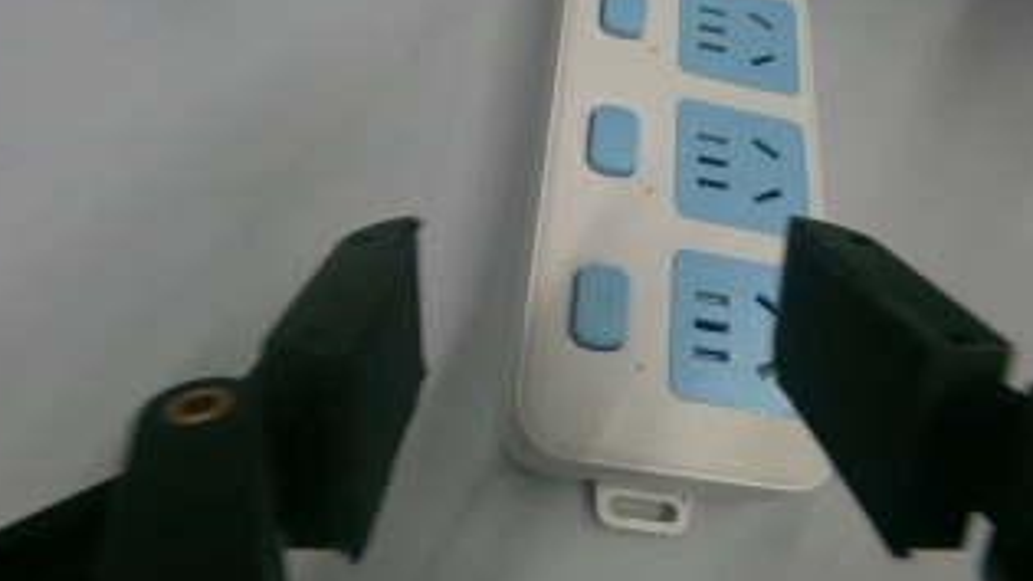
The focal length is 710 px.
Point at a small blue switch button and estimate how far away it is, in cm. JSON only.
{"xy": [601, 280], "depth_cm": 15.6}
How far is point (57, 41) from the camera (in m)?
0.19
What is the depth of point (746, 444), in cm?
14.7
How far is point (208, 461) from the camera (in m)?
0.06
